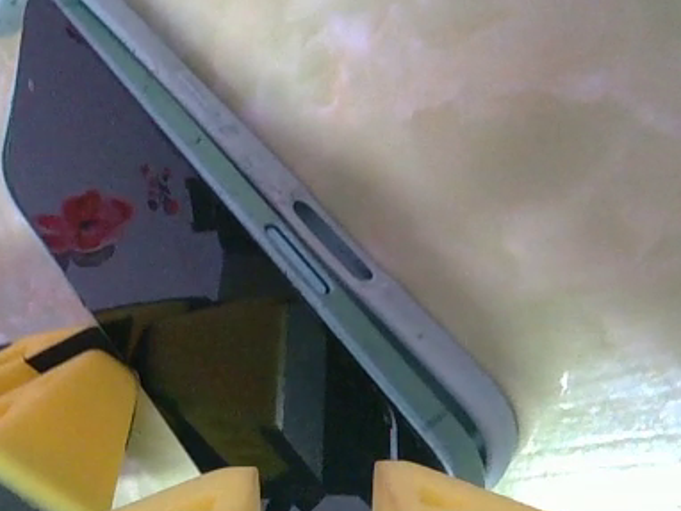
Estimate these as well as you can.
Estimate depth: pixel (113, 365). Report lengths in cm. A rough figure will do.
~16 centimetres
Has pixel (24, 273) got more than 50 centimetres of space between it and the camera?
no
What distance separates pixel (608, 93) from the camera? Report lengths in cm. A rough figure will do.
~10 centimetres
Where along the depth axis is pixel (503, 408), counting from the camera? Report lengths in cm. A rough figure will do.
~13 centimetres
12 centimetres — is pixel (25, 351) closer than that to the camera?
no
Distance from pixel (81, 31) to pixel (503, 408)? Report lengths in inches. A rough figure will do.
~5 inches
